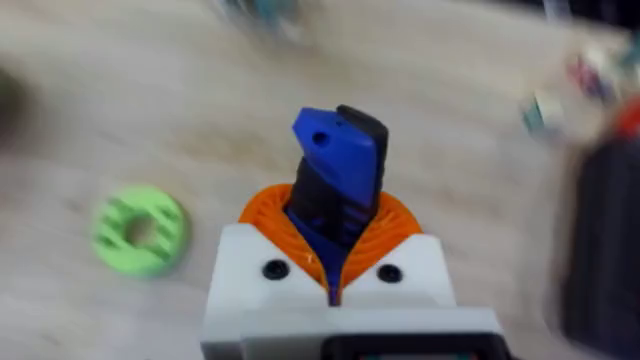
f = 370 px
The depth of the point at (124, 94) is 443 mm.
The camera is separated from the point at (514, 152) by 478 mm.
From the lens, the point at (552, 148) is about 485 mm away.
